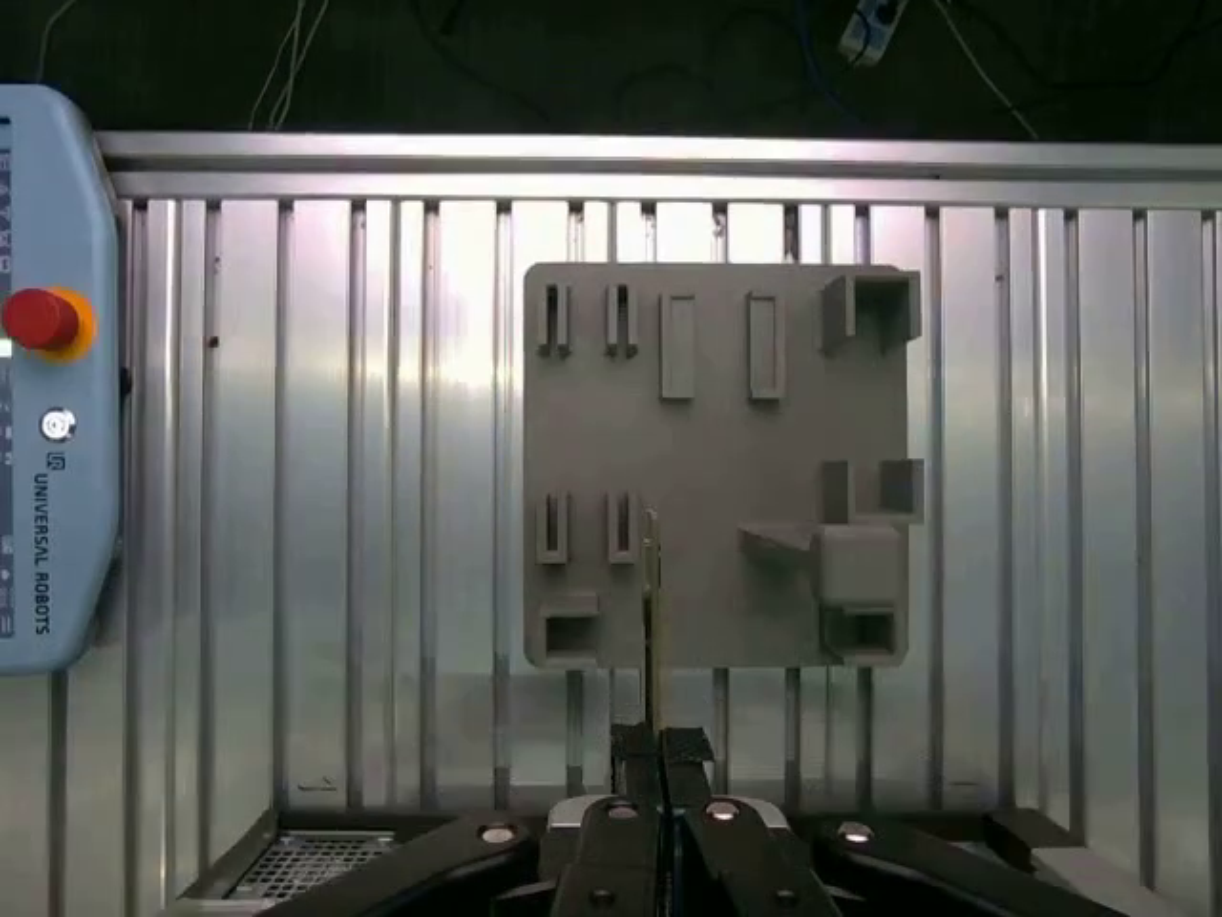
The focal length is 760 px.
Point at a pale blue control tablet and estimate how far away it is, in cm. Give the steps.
Position in the image: (39, 383)
Endpoints: (61, 94), (61, 667)
Size in the image = 667 − 94 = 573 px
Real size ≈ 28.8 cm
Distance from the camera = focal length × real size ÷ size in the image = 760 × 28.8 ÷ 573 = 38.2 cm
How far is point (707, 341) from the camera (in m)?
0.408
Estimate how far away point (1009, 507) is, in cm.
41.8
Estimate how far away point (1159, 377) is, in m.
0.421
